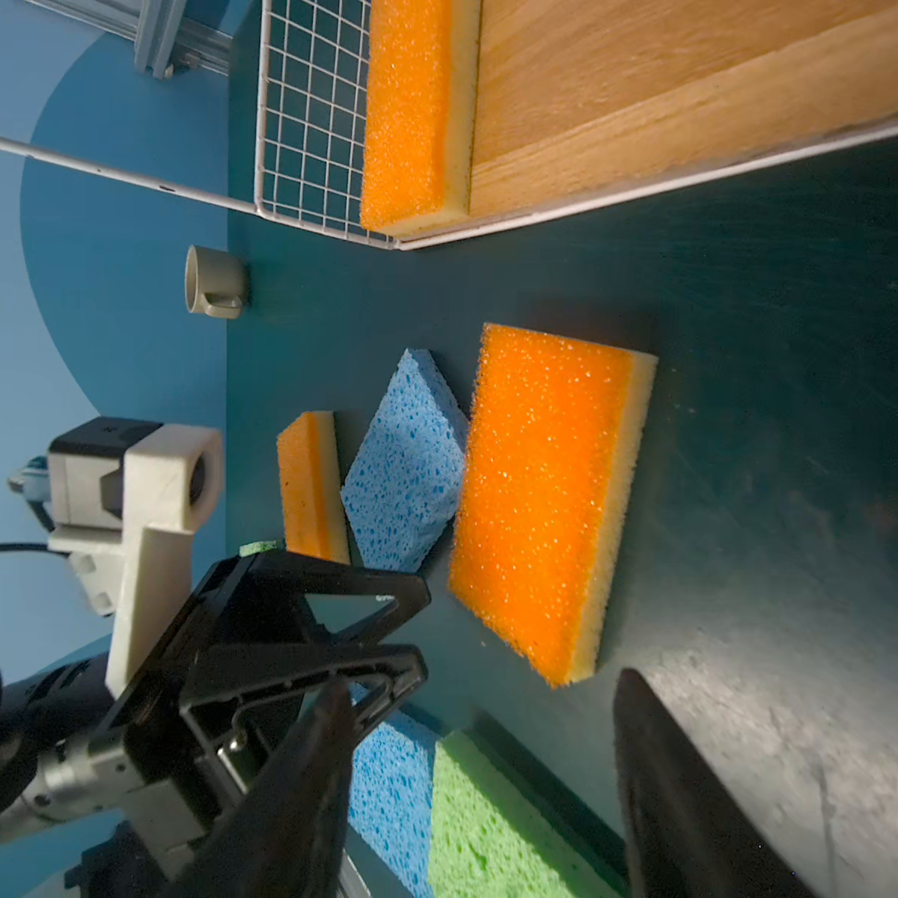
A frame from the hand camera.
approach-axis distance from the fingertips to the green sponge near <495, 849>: 1.8 inches
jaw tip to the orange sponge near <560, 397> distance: 4.1 inches
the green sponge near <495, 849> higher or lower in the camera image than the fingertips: lower
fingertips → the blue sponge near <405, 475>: 7.0 inches
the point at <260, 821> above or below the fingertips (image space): below
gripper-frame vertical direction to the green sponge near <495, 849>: down
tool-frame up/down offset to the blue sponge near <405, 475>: down: 2.4 inches
